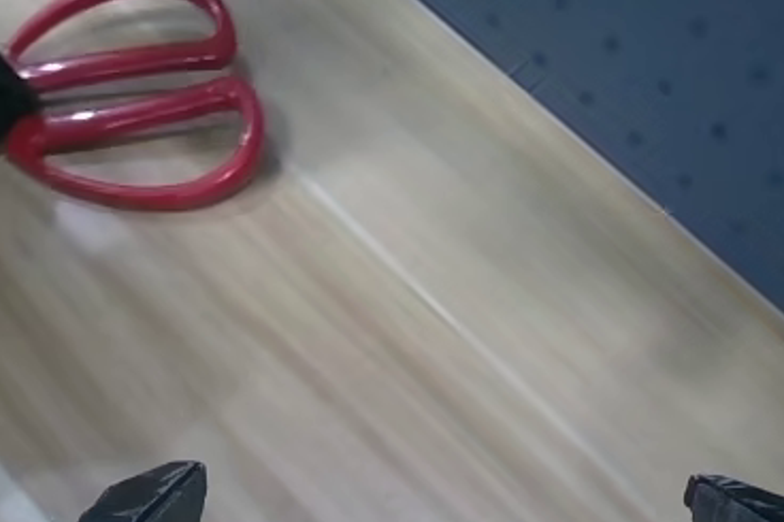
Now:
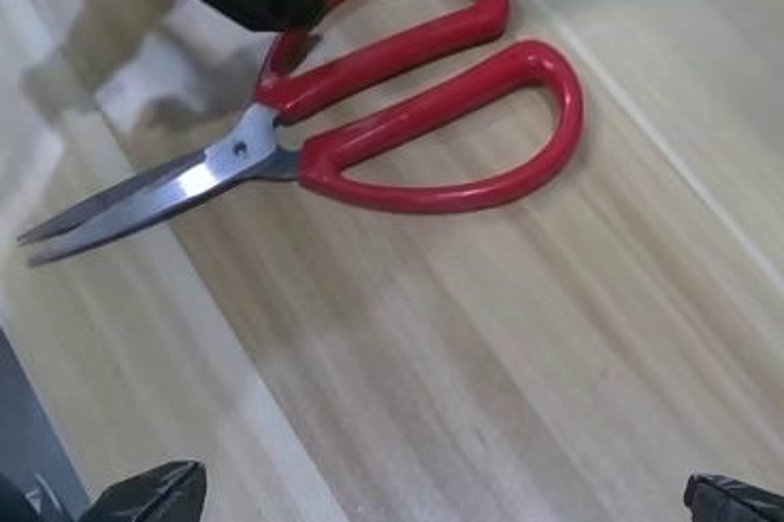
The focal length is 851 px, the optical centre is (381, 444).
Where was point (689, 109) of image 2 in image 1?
[429, 246]
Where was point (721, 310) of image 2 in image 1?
[481, 421]
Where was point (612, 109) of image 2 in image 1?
[363, 253]
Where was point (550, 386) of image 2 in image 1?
[344, 513]
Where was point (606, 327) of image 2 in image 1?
[385, 451]
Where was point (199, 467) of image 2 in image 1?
on the gripper
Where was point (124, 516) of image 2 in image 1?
on the gripper
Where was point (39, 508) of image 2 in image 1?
out of view
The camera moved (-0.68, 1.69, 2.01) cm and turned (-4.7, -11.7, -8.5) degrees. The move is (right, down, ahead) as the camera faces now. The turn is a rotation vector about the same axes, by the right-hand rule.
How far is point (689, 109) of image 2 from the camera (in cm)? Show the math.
Same point in image 1: (429, 246)
Lens distortion: small
Without the rotation = (429, 246) rotated by (4.7, 11.7, 8.5) degrees = (647, 185)
Disparity in y = 185 - 109 = 76 px
Pixels from centre = 185 - 444 = -259 px
Depth = (focal length * move down - pixels from centre * move ahead) / disparity = (851 * 1.69 - (-259) * 2.01) / 76 = (1438.19 - (-520.59)) / 76 = 1958.78 / 76 = 25.8 cm
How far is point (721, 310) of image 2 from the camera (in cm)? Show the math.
Same point in image 1: (481, 421)
Lens distortion: small
Without the rotation = (481, 421) rotated by (4.7, 11.7, 8.5) degrees = (672, 377)
Disparity in y = 377 - 310 = 67 px
Pixels from centre = 377 - 444 = -67 px
Depth = (focal length * move down - pixels from centre * move ahead) / disparity = (851 * 1.69 - (-67) * 2.01) / 67 = (1438.19 - (-134.67)) / 67 = 1572.86 / 67 = 23.5 cm
